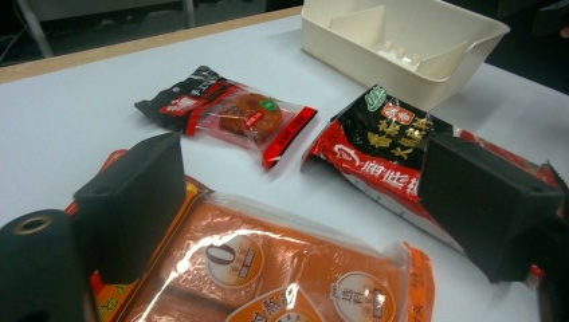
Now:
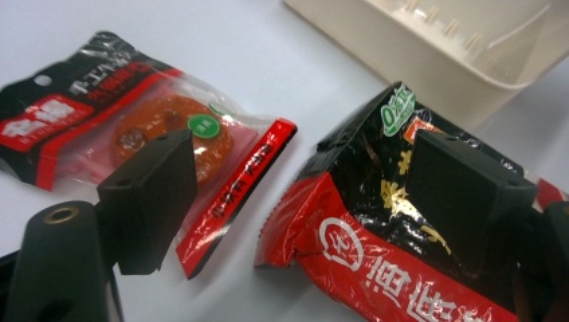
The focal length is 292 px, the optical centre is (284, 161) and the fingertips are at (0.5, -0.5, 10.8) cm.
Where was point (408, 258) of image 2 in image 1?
[384, 162]
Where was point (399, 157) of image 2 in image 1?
[378, 122]
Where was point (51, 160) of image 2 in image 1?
[194, 120]
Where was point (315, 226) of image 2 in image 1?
[332, 147]
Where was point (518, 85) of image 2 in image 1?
[443, 79]
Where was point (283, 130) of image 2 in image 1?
[310, 111]
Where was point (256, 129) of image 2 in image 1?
[294, 112]
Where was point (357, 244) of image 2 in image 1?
[355, 157]
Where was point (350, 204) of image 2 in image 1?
[351, 141]
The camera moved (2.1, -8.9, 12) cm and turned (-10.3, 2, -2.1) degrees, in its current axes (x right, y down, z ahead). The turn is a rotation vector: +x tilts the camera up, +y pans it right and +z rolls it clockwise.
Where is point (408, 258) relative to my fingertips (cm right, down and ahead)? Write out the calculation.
In image 1: (384, 162)
Lens distortion: small
With the camera's turn undone = (384, 162) rotated by (10.3, -2, 2.1) degrees = (375, 113)
Parallax in y = 113 − 258 = -145 px
Pixels from centre = 113 − 161 = -48 px
Depth = (focal length × move down − pixels from centre × move ahead) ÷ parallax = (292 × (-8.9) − (-48) × 12) ÷ (-145) = (-2598.8 − (-576)) ÷ (-145) = -2022.8 ÷ (-145) = 14.0 cm
Right of the camera = (x − centre x) × depth ÷ focal length = (408 − 284) × 14.0 ÷ 292 = 5.9 cm
Down from the camera = (y − centre y) × depth ÷ focal length = (258 − 161) × 14.0 ÷ 292 = 4.7 cm
From the fingertips = (right, down, depth) − fingertips = (5.9, 4.7, 14.0) − (0.5, -0.5, 10.8) = (5.4, 5.2, 3.2) cm
Between the fingers? no
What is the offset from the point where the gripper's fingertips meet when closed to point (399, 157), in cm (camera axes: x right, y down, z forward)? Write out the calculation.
In image 1: (378, 122)
Lens distortion: small
With the camera's turn undone = (378, 122) rotated by (10.3, -2, 2.1) degrees = (373, 71)
Parallax in y = 71 − 157 = -86 px
Pixels from centre = 71 − 161 = -90 px
Depth = (focal length × move down − pixels from centre × move ahead) ÷ parallax = (292 × (-8.9) − (-90) × 12) ÷ (-86) = (-2598.8 − (-1080)) ÷ (-86) = -1518.8 ÷ (-86) = 17.7 cm
Right of the camera = (x − centre x) × depth ÷ focal length = (399 − 284) × 17.7 ÷ 292 = 7.0 cm
Down from the camera = (y − centre y) × depth ÷ focal length = (157 − 161) × 17.7 ÷ 292 = -0.2 cm
From the fingertips = (right, down, depth) − fingertips = (7.0, -0.2, 17.7) − (0.5, -0.5, 10.8) = (6.5, 0.3, 6.9) cm
Between the fingers? no
